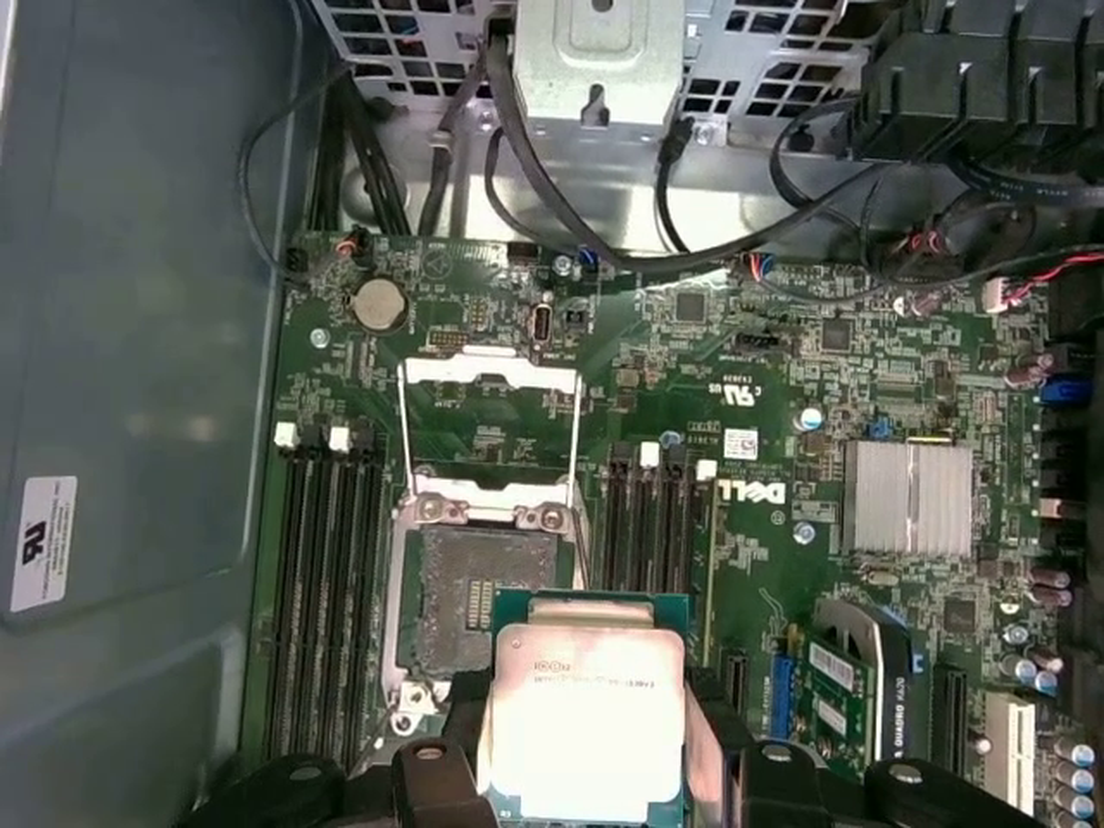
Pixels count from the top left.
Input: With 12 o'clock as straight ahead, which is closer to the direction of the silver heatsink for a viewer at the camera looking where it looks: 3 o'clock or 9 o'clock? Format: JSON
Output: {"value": "3 o'clock"}
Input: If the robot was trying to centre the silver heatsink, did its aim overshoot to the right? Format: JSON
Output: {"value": "no"}
